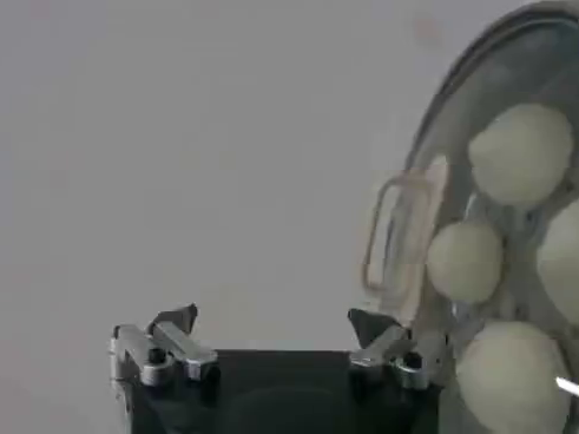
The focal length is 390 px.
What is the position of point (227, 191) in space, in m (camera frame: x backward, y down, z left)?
(-0.640, -0.042, 0.105)

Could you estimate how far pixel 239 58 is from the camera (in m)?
0.65

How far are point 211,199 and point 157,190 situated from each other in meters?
0.09

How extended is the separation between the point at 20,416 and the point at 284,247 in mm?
528

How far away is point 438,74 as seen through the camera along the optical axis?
0.64m

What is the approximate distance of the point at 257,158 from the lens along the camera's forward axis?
2.101 ft

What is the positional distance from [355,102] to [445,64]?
15.2cm

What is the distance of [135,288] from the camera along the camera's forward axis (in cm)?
63.4

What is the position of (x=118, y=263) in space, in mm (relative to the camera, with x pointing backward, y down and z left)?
(-635, 79, 290)

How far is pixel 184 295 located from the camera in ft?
2.06

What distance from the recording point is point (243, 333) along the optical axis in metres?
0.63

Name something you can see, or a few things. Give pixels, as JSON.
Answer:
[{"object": "baozi", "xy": [521, 153]}]

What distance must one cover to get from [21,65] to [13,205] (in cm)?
23.9

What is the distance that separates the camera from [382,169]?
640mm

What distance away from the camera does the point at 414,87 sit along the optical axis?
2.107 ft
